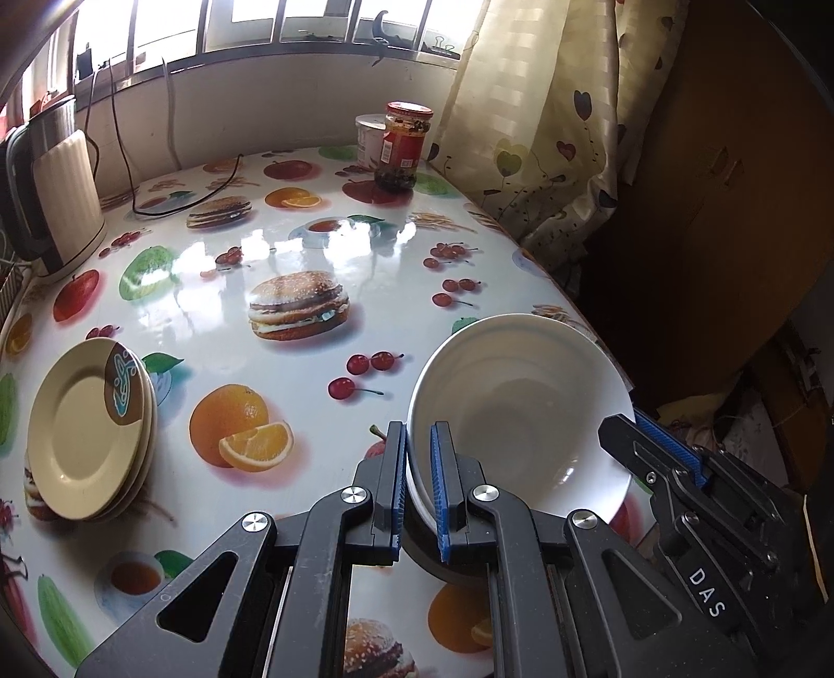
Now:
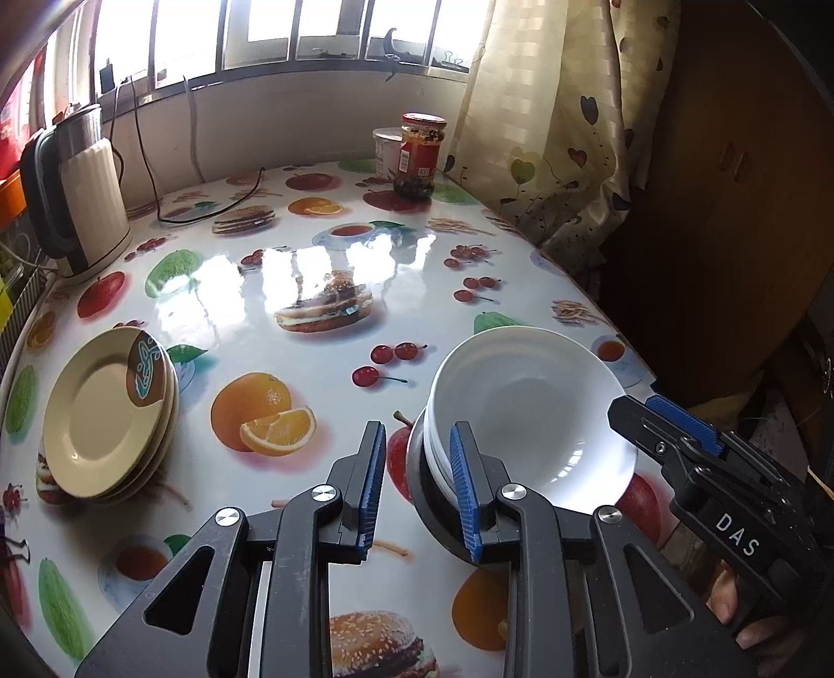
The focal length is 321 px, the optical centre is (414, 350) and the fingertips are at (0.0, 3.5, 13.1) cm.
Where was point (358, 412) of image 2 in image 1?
[334, 426]
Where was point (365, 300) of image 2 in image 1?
[342, 304]
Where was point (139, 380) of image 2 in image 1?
[117, 396]
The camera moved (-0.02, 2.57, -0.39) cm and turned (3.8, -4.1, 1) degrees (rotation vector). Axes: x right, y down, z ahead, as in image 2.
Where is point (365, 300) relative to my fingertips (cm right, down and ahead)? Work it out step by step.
In image 1: (342, 304)
Lens distortion: small
Without the rotation = (342, 304) rotated by (-3.8, 4.1, -1) degrees = (366, 327)
Disparity in y = 327 − 300 = 27 px
Pixels from centre = 327 − 350 = -23 px
Depth = (focal length × move down − pixels from centre × move ahead) ÷ disparity = (321 × 2.57 − (-23) × (-0.39)) ÷ 27 = (824.97 − 8.97) ÷ 27 = 816 ÷ 27 = 30.2 cm
Right of the camera = (x − centre x) × depth ÷ focal length = (365 − 414) × 30.2 ÷ 321 = -4.6 cm
Down from the camera = (y − centre y) × depth ÷ focal length = (300 − 350) × 30.2 ÷ 321 = -4.7 cm
From the fingertips = (right, down, depth) − fingertips = (-4.6, -4.7, 30.2) − (0.0, 3.5, 13.1) = (-4.6, -8.2, 17.1) cm
Between the fingers? no
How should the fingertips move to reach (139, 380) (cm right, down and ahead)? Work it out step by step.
In image 1: (117, 396)
Lens distortion: too large to triangulate
Estimated depth ≈ 17.4 cm
Right of the camera ≈ -20.7 cm
Down from the camera ≈ 2.3 cm
From the fingertips = (right, down, depth) − fingertips = (-20.7, 2.3, 17.4) − (0.0, 3.5, 13.1) = (-20.7, -1.2, 4.3) cm
Between the fingers? no
